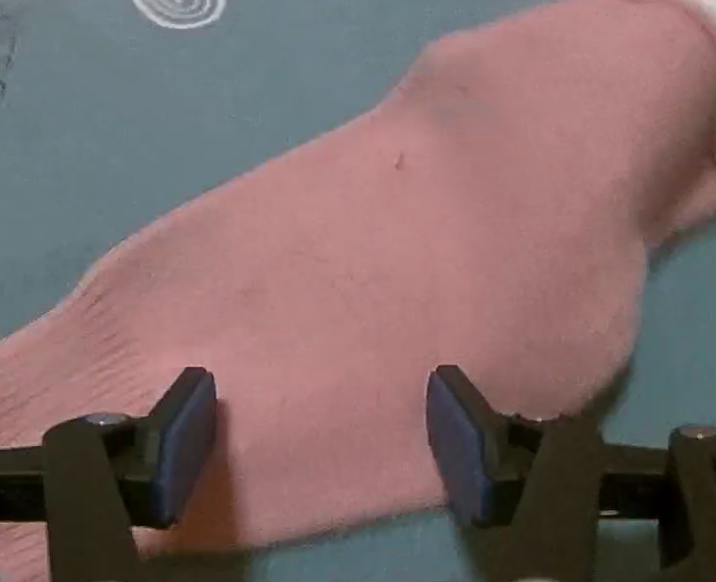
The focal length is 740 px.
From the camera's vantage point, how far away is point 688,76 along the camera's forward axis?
157 mm

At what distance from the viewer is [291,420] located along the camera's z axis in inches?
6.01

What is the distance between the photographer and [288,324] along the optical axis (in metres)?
0.16

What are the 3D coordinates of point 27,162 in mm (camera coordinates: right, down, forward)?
(-118, -44, 241)

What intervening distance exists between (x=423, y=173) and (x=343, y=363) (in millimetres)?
48

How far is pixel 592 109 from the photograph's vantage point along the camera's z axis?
15.9 centimetres

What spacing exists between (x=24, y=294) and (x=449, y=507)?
0.14m

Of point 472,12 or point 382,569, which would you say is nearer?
point 382,569

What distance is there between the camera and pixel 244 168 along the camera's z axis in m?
0.22

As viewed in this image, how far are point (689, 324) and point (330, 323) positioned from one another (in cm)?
8.5

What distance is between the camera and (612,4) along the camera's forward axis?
0.17 meters

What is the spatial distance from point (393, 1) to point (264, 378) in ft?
0.51

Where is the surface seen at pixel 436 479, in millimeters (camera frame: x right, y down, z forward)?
(16, 39, 149)

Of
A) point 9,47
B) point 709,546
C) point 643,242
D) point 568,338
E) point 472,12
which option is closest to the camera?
point 709,546

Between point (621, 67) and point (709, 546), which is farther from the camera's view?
point (621, 67)

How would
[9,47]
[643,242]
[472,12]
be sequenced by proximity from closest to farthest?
[643,242] → [472,12] → [9,47]

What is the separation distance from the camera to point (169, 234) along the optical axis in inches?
7.24

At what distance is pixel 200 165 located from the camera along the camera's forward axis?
222 mm

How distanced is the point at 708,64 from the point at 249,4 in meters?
0.17

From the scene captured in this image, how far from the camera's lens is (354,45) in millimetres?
240

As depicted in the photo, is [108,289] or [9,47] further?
[9,47]

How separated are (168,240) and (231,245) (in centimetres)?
1.7

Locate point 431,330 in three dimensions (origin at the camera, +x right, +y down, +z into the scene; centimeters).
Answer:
(1.5, 0.8, 14.8)
